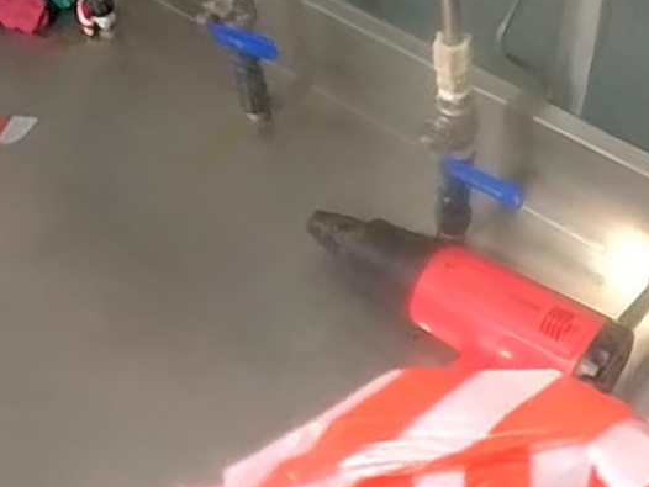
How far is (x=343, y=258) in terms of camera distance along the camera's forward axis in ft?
2.285

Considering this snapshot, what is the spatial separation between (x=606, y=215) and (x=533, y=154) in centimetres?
7.9

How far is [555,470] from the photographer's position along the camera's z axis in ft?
1.126

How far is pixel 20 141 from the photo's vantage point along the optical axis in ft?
2.979

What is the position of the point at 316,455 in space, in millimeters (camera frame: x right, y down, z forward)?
(-3, 87, 351)

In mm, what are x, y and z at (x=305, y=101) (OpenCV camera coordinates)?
(-19, -147, 914)

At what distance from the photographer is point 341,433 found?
35.4 cm

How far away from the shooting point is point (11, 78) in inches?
40.46

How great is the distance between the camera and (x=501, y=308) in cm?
60.4

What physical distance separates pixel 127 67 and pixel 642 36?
66.3cm

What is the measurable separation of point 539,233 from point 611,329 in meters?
0.194

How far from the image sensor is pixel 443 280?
63.0 centimetres

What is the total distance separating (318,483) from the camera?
35.3 centimetres

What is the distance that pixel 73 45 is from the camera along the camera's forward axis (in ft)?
3.350

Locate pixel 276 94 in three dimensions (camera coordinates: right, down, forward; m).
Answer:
(-0.047, -0.152, 0.899)

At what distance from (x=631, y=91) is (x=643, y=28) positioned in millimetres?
49

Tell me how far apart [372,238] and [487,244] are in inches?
5.55

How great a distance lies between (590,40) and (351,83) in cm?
31.2
